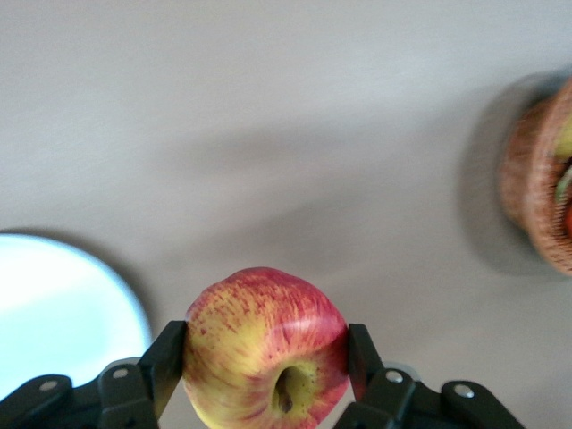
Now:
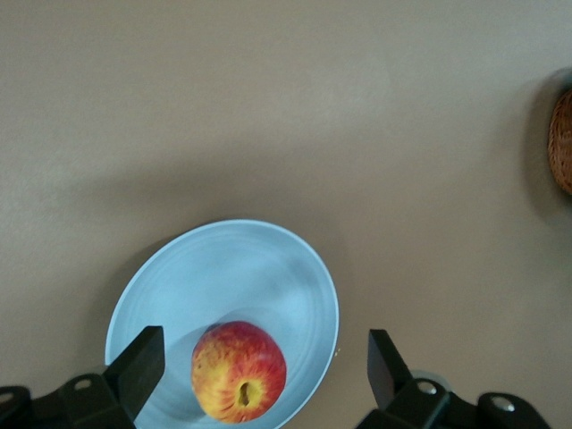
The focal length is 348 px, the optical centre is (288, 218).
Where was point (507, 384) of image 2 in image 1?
out of view
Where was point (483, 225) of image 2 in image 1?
[388, 259]
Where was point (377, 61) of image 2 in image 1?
[241, 52]
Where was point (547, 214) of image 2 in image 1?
[489, 253]
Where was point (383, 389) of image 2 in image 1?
on the gripper
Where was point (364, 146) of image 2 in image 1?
[215, 155]
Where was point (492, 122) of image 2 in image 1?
[415, 136]
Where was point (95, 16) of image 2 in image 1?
out of view
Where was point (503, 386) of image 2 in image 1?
out of view
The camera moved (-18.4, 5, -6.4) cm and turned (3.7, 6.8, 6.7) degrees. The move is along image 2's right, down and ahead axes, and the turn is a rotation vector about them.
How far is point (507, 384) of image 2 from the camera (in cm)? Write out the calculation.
Match in image 1: out of view, so can't triangulate
Depth by eye ≈ 49.2 cm
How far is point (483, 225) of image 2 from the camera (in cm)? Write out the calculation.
Match in image 1: (388, 259)
Lens distortion: small
With the camera's turn undone = (388, 259) rotated by (-3.7, -6.8, -6.7) degrees = (351, 271)
Shift in x = 351 - 483 = -132 px
Pixels from centre = 351 - 288 = 63 px
Depth = (focal length × move right - pixels from centre × move ahead) / shift = (348 × (-18.4) - 63 × (-6.4)) / (-132) = (-6403.2 - (-403.2)) / (-132) = -6000 / (-132) = 45.5 cm
